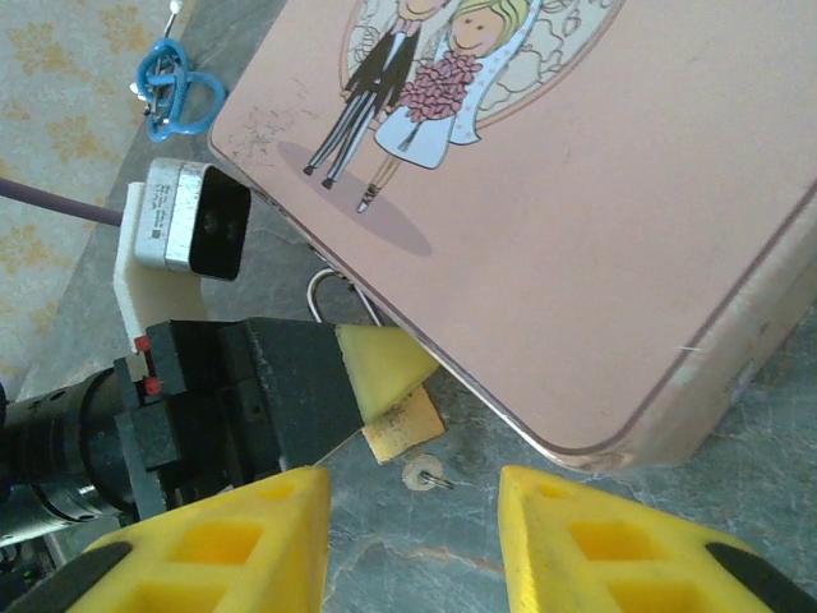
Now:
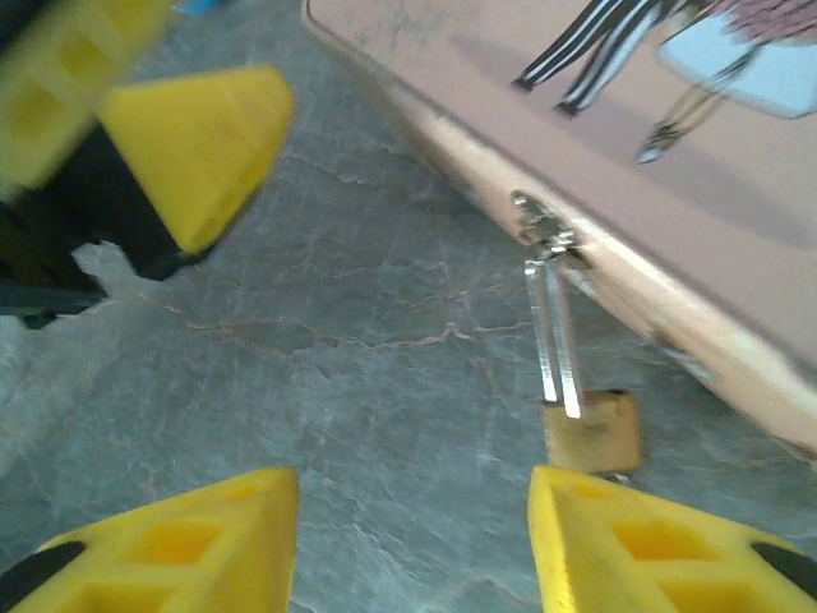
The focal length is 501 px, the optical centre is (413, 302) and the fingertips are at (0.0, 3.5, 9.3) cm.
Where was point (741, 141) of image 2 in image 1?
[406, 189]
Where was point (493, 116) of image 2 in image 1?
[292, 194]
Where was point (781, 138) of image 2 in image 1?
[424, 184]
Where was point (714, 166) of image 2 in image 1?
[392, 208]
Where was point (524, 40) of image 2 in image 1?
[312, 140]
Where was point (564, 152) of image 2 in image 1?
[323, 212]
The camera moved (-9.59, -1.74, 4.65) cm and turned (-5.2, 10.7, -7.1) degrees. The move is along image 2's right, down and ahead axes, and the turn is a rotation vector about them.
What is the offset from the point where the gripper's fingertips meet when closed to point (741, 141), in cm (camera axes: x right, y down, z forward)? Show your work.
In image 1: (406, 189)
Lens distortion: small
Without the rotation = (406, 189) rotated by (5.2, -10.7, 7.1) degrees = (328, 132)
Disparity in x = 328 - 741 = -413 px
Pixels from centre = 328 - 413 = -85 px
Depth = (focal length × move right - pixels from centre × move ahead) / disparity = (501 × (-9.59) - (-85) × 4.65) / (-413) = (-4804.59 - (-395.25)) / (-413) = -4409.34 / (-413) = 10.7 cm
Right of the camera = (x - centre x) × depth / focal length = (741 - 413) × 10.7 / 501 = 7.0 cm
Down from the camera = (y - centre y) × depth / focal length = (141 - 302) × 10.7 / 501 = -3.4 cm
From the fingertips = (right, down, depth) - fingertips = (7.0, -3.4, 10.7) - (0.0, 3.5, 9.3) = (7.0, -6.9, 1.4) cm
Would the fingertips close on that exact spot? no
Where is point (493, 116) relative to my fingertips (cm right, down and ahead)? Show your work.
In image 1: (292, 194)
Lens distortion: small
Without the rotation = (292, 194) rotated by (5.2, -10.7, 7.1) degrees = (201, 115)
Disparity in x = 201 - 493 = -292 px
Pixels from centre = 201 - 413 = -212 px
Depth = (focal length × move right - pixels from centre × move ahead) / disparity = (501 × (-9.59) - (-212) × 4.65) / (-292) = (-4804.59 - (-985.8)) / (-292) = -3818.79 / (-292) = 13.1 cm
Right of the camera = (x - centre x) × depth / focal length = (493 - 413) × 13.1 / 501 = 2.1 cm
Down from the camera = (y - centre y) × depth / focal length = (116 - 302) × 13.1 / 501 = -4.9 cm
From the fingertips = (right, down, depth) - fingertips = (2.1, -4.9, 13.1) - (0.0, 3.5, 9.3) = (2.1, -8.4, 3.8) cm
Would the fingertips close on that exact spot? no
